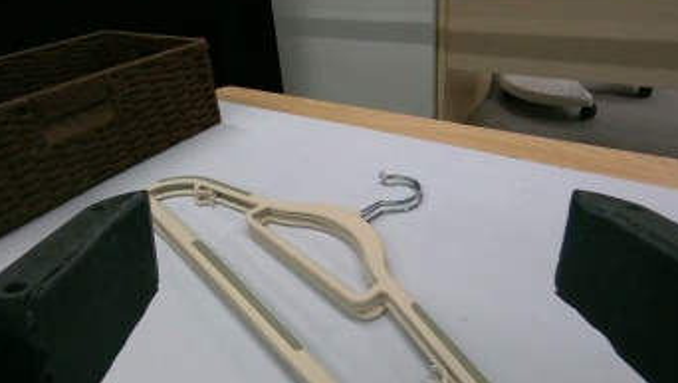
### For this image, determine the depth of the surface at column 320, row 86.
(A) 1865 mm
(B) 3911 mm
(A)

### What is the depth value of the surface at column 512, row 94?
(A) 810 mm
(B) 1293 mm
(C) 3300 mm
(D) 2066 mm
(D)

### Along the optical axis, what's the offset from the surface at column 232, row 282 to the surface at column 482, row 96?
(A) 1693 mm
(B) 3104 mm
(A)

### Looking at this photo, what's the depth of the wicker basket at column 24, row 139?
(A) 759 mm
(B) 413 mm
(B)

